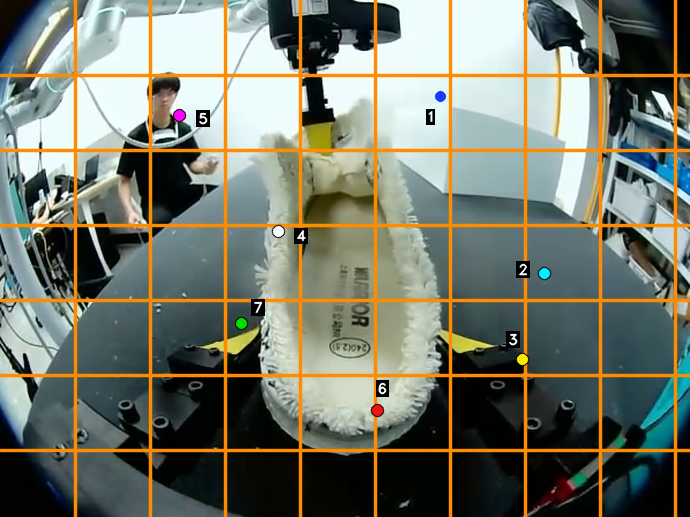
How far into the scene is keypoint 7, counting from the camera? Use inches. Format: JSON {"result_in": 5.4}
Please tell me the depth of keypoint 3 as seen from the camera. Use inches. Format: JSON {"result_in": 2.4}
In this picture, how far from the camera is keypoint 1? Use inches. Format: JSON {"result_in": 43.4}
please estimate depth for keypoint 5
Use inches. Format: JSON {"result_in": 47.2}
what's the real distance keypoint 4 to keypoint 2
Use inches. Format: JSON {"result_in": 8.9}
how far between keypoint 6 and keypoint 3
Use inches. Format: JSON {"result_in": 2.1}
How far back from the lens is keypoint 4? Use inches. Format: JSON {"result_in": 4.1}
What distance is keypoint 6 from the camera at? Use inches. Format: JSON {"result_in": 2.6}
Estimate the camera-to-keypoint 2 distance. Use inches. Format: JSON {"result_in": 6.8}
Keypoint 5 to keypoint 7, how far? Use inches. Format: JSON {"result_in": 72.9}
